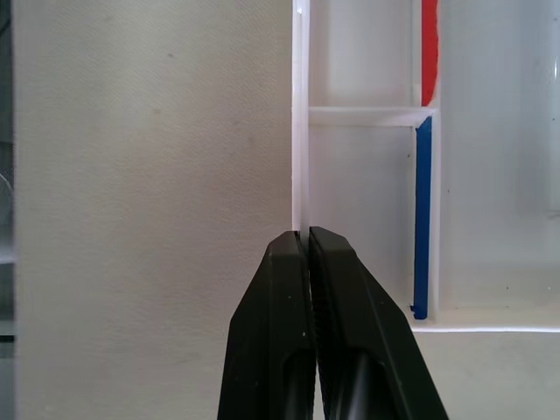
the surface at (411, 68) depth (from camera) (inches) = 4.7
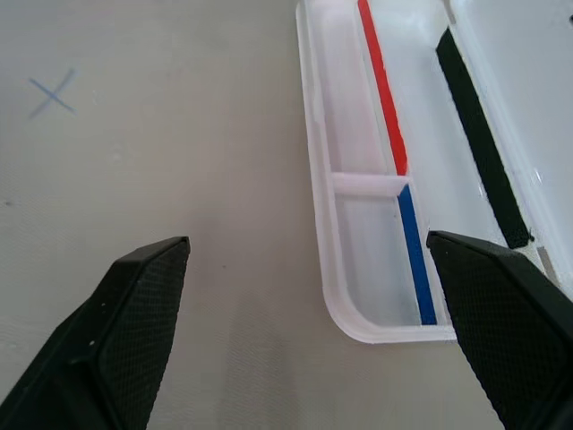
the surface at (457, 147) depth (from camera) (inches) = 7.1
